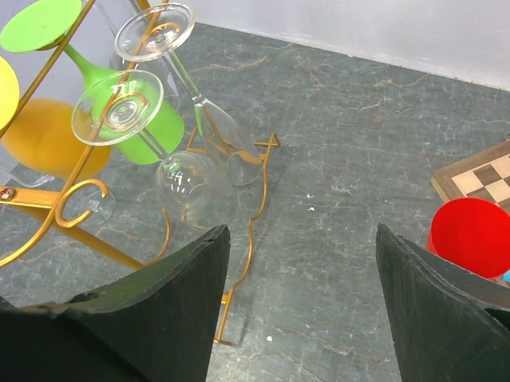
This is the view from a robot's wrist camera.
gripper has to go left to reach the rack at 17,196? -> yes
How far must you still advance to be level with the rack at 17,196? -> ~59 mm
